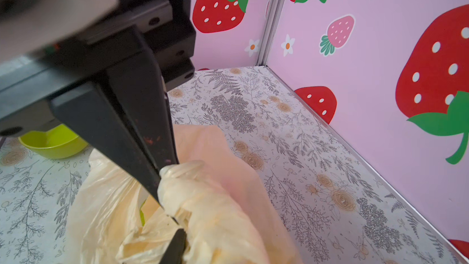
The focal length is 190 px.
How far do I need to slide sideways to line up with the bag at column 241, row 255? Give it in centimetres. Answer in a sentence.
The lateral shift required before the jaws line up with the bag at column 241, row 255 is 1.2 cm right.
